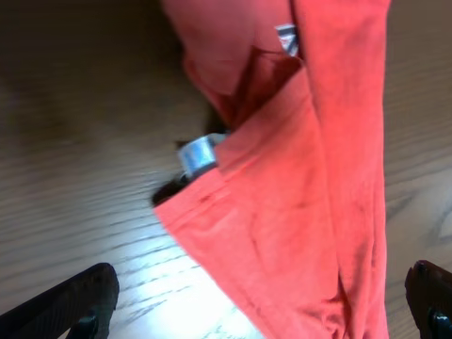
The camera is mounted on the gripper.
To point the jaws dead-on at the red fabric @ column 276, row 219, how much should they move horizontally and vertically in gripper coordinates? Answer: 8mm right, 30mm down
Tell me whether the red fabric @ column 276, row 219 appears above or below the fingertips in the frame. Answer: above
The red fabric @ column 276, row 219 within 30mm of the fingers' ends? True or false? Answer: false
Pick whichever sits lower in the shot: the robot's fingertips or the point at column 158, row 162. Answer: the robot's fingertips
